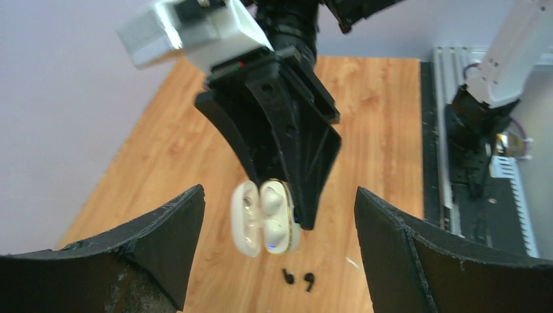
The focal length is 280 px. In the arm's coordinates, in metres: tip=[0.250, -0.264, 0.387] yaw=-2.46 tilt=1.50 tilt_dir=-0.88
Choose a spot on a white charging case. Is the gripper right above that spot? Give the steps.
White charging case: at (265, 227)
Going straight down, the gripper lands at: (293, 229)
Error right in the image ≈ -0.019 m
Error up in the image ≈ 0.002 m
Image right, in the arm's axes = (cos(yaw), sin(yaw)) = (cos(-2.46), sin(-2.46)) = (-0.777, -0.630)
Image up, in the arm's axes = (-sin(yaw), cos(yaw)) = (0.630, -0.777)
Move = error right × image right + error up × image up = -0.019 × (-0.777, -0.630) + 0.002 × (0.630, -0.777) = (0.016, 0.010) m
New position = tip + move = (0.250, -0.264) + (0.016, 0.010) = (0.266, -0.254) m
Distance to move = √(0.016² + 0.010²) = 0.019 m
Lined up (within 0.02 m)? 0.019 < 0.02, so yes
